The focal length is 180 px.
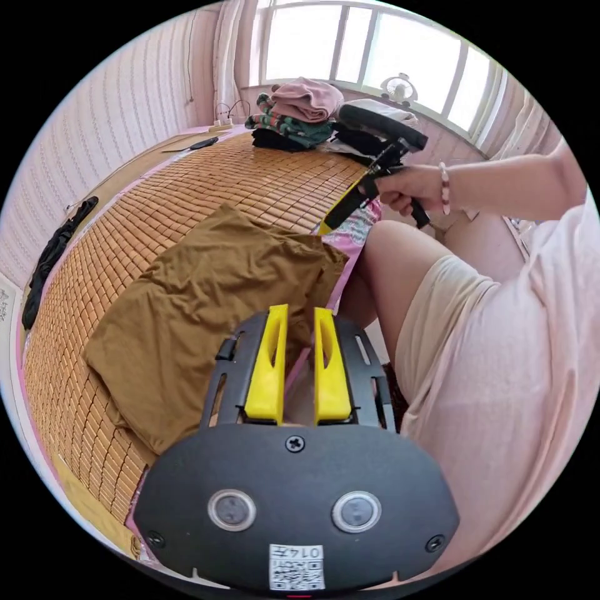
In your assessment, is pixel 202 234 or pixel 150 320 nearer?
pixel 150 320

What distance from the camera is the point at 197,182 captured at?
0.44 metres

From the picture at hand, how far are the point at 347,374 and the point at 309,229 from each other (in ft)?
1.14

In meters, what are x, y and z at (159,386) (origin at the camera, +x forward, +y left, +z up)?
(0.193, 0.208, -0.117)

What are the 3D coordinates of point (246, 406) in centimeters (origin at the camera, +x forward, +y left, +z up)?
(6.1, 2.1, -3.9)

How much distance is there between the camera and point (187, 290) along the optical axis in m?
0.26

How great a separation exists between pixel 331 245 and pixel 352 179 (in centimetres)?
37.1

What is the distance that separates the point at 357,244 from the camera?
38.9 centimetres

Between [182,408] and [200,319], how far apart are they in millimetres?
137

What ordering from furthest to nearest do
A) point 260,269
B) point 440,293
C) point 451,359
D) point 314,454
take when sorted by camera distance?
point 260,269, point 440,293, point 451,359, point 314,454

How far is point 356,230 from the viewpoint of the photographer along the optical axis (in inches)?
15.59

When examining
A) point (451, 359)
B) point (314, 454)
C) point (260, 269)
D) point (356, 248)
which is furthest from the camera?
point (356, 248)

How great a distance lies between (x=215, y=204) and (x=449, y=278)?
1.755 feet

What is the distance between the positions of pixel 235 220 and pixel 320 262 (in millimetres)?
196

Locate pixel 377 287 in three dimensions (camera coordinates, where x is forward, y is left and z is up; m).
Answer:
(0.361, -0.165, 0.043)

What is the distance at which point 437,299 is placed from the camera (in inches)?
8.37

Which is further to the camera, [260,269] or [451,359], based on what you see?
[260,269]

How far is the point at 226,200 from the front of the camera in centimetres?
39.4

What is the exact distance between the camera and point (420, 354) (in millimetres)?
212

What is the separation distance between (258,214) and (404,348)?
40.4cm

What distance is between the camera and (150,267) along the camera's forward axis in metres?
0.26

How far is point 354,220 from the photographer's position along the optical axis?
15.87 inches

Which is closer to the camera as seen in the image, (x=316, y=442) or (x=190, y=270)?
(x=316, y=442)
